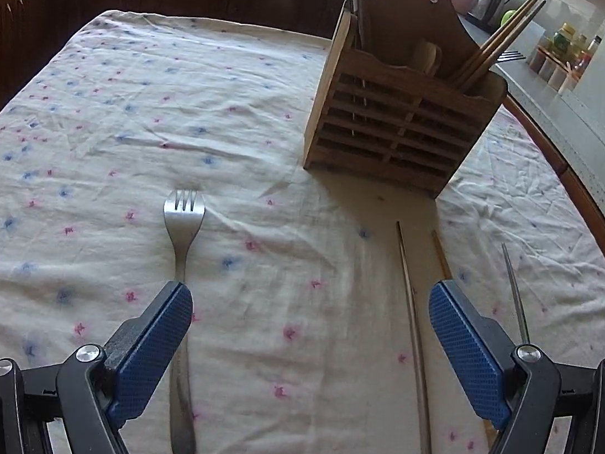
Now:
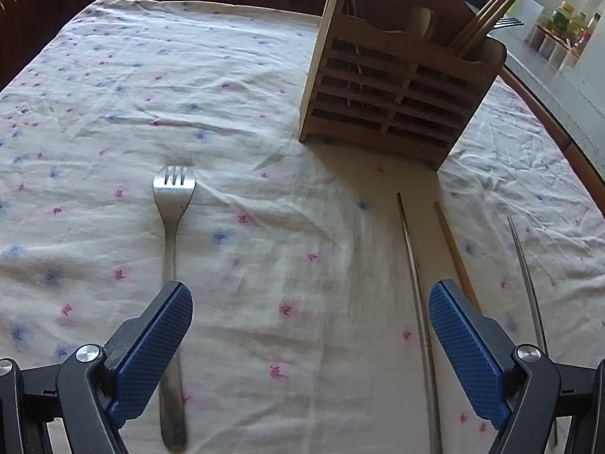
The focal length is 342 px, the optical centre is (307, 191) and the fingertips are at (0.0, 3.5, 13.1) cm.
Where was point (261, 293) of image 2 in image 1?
[266, 317]
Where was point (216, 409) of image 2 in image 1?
[223, 425]
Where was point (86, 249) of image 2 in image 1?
[98, 270]
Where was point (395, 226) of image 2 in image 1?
[393, 254]
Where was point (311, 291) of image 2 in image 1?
[313, 316]
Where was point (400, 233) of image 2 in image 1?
[398, 261]
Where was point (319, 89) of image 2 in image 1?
[325, 120]
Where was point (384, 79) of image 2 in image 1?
[388, 112]
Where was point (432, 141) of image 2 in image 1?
[432, 171]
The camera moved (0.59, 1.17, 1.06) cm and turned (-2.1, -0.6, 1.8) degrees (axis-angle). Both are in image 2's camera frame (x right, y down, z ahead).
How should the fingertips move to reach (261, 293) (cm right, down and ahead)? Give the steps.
In image 1: (266, 317)
Lens distortion: small
Without the rotation = (266, 317) rotated by (2.1, 0.6, -1.8) degrees = (274, 304)
Disparity in x = 274 - 261 = 13 px
Pixels from centre = 274 - 307 = -33 px
Depth = (focal length * move right - pixels from centre * move ahead) / disparity = (342 * 0.59 - (-33) * 1.06) / 13 = (201.78 - (-34.98)) / 13 = 236.76 / 13 = 18.2 cm
Right of the camera: about -2.5 cm
Down from the camera: about 5.6 cm
From the fingertips = (right, down, depth) - fingertips = (-2.5, 5.6, 18.2) - (0.0, 3.5, 13.1) = (-2.5, 2.1, 5.1) cm
Between the fingers? no
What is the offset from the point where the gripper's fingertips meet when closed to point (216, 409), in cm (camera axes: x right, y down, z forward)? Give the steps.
In image 1: (223, 425)
Lens distortion: noticeable, but triangulation still works here
Without the rotation = (223, 425) rotated by (2.1, 0.6, -1.8) degrees = (236, 409)
Disparity in x = 236 - 216 = 20 px
Pixels from centre = 236 - 307 = -71 px
Depth = (focal length * move right - pixels from centre * move ahead) / disparity = (342 * 0.59 - (-71) * 1.06) / 20 = (201.78 - (-75.26)) / 20 = 277.04 / 20 = 13.9 cm
Right of the camera: about -4.4 cm
Down from the camera: about 10.7 cm
From the fingertips = (right, down, depth) - fingertips = (-4.4, 10.7, 13.9) - (0.0, 3.5, 13.1) = (-4.4, 7.2, 0.8) cm
Between the fingers? no
